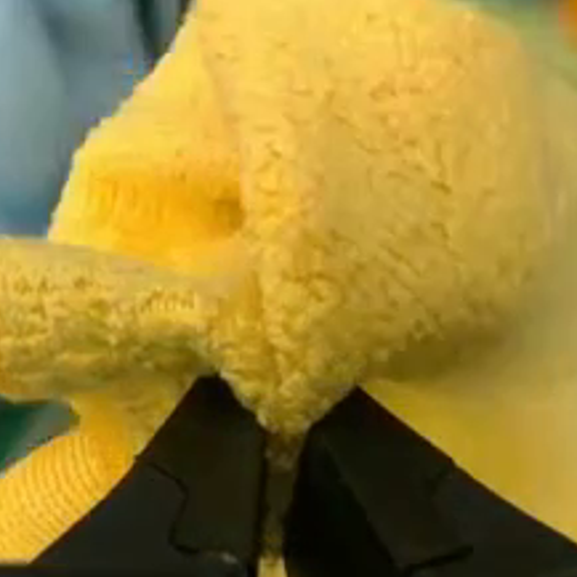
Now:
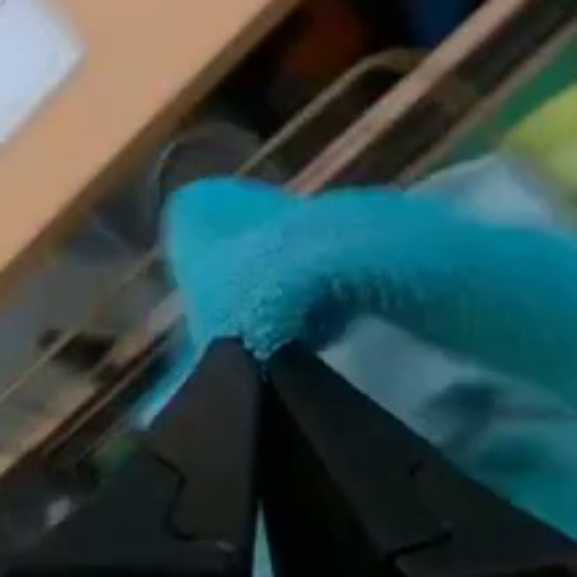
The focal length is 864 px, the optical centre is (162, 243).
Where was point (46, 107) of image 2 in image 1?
out of view
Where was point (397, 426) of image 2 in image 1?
on the gripper
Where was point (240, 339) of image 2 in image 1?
on the gripper
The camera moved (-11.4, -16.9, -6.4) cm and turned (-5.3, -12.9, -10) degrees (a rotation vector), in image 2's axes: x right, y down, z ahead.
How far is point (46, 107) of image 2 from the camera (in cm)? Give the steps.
Match in image 1: out of view, so can't triangulate
Depth ≈ 53.1 cm
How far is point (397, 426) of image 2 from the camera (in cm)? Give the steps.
Match in image 1: it moves with the camera, so can't triangulate
Depth ≈ 8.1 cm
